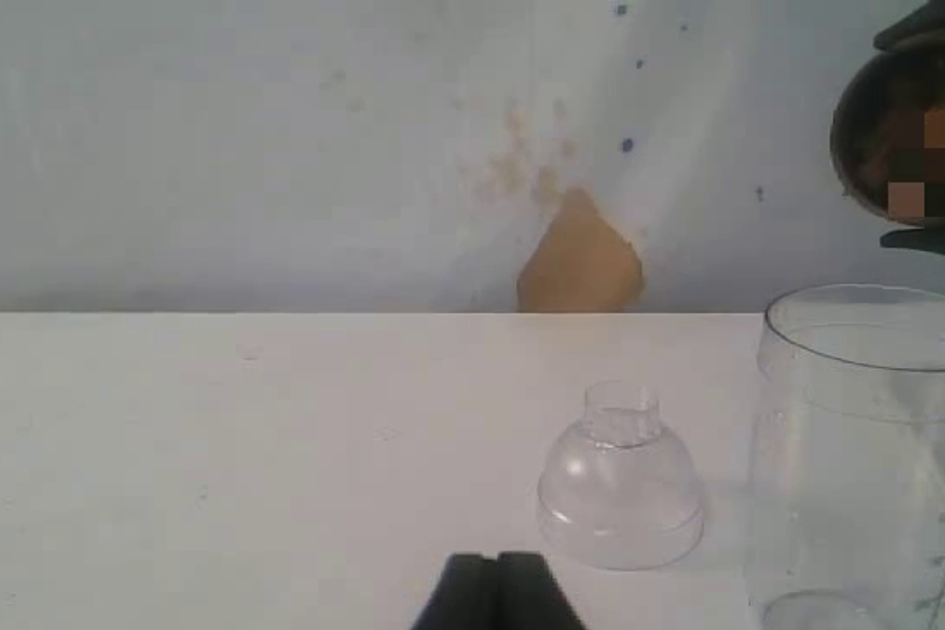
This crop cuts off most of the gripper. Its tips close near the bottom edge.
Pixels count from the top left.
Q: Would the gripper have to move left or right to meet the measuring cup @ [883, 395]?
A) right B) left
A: A
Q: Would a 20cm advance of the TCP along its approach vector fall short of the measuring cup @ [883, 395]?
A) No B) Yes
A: A
